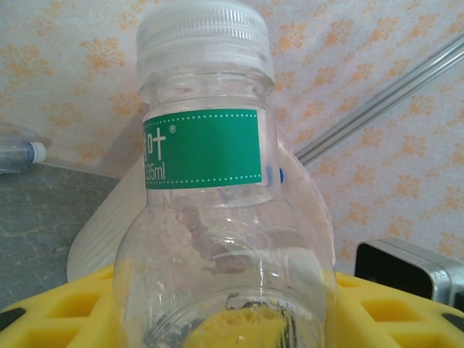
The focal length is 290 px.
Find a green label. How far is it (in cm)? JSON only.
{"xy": [199, 148], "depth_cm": 7.5}
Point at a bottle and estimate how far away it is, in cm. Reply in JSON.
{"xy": [18, 152], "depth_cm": 41.1}
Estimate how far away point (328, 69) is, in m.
0.55
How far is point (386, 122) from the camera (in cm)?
67.9
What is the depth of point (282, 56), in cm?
48.5
